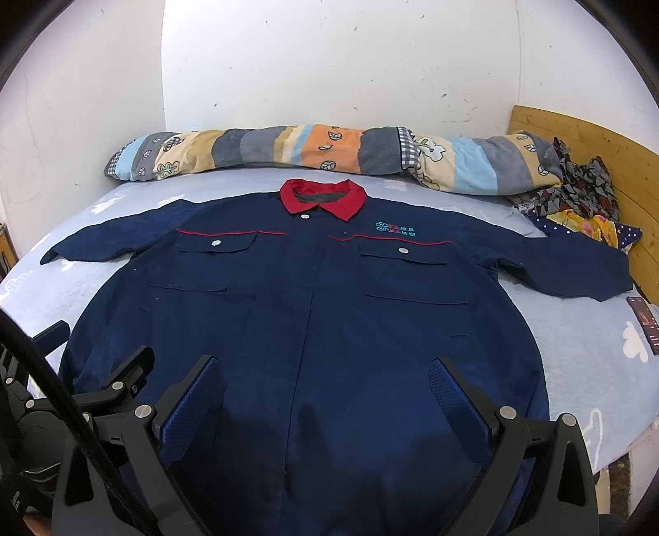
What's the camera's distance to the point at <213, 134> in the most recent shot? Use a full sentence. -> The photo places the point at <213, 134> in the most recent shot at a depth of 72.7 centimetres.
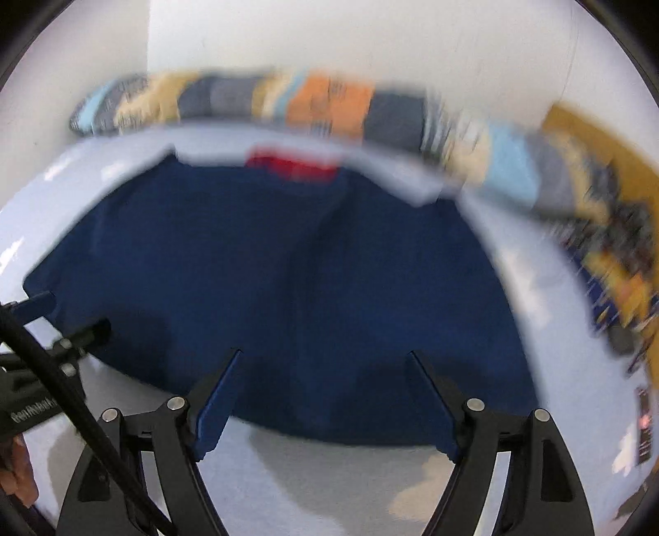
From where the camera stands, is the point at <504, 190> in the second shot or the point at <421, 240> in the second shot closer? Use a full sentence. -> Between the point at <504, 190> in the second shot and the point at <421, 240> in the second shot, the lens is nearest to the point at <421, 240> in the second shot.
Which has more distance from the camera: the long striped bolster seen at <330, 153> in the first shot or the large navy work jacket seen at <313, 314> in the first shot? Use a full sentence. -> Of the large navy work jacket seen at <313, 314> in the first shot and the long striped bolster seen at <330, 153> in the first shot, the one with the larger depth is the long striped bolster.
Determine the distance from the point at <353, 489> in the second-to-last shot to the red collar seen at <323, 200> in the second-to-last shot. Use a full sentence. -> Taking depth into account, the point at <353, 489> in the second-to-last shot and the red collar seen at <323, 200> in the second-to-last shot are 47.2 centimetres apart.
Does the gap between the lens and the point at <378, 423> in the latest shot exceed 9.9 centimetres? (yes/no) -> Yes
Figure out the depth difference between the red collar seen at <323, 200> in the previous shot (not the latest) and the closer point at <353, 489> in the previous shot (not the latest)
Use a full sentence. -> Seen from the camera, the red collar seen at <323, 200> in the previous shot (not the latest) lies further off than the point at <353, 489> in the previous shot (not the latest) by about 35.6 centimetres.
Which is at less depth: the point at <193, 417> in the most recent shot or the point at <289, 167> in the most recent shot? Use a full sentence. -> Comparing the point at <193, 417> in the most recent shot with the point at <289, 167> in the most recent shot, the nearer to the camera is the point at <193, 417> in the most recent shot.
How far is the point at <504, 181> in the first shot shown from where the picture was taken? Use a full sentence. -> The estimated depth of the point at <504, 181> in the first shot shown from the camera is 54.0 centimetres.
